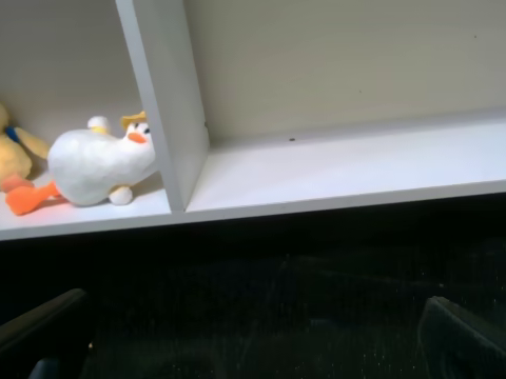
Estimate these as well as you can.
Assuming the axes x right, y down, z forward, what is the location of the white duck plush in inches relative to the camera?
[-5.8, -1.1, 12.9]
